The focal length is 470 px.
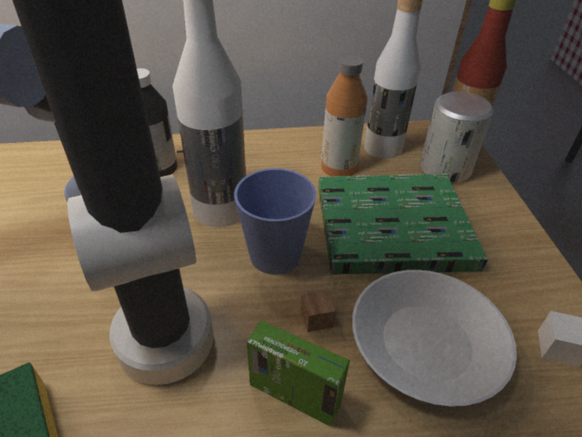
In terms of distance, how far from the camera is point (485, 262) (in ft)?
1.85

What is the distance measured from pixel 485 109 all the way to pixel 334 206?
235 millimetres

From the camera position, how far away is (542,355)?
0.49m

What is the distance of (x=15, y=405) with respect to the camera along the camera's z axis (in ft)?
1.30

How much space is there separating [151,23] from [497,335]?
68.6 centimetres

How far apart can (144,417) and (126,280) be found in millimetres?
153

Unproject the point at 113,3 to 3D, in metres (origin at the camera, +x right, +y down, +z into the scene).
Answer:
(-0.101, -0.122, 0.263)

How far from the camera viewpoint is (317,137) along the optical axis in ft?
2.56

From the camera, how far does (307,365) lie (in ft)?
1.29

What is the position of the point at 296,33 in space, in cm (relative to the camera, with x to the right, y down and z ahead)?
(0.9, -31.9, 81.9)

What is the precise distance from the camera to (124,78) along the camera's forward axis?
28.5cm

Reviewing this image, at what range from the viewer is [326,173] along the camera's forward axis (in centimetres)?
70.9

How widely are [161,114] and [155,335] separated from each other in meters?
0.33

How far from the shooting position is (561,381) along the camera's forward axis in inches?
18.74

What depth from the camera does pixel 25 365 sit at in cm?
42.3

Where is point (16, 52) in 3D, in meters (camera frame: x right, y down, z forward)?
(-0.244, -0.148, 0.406)
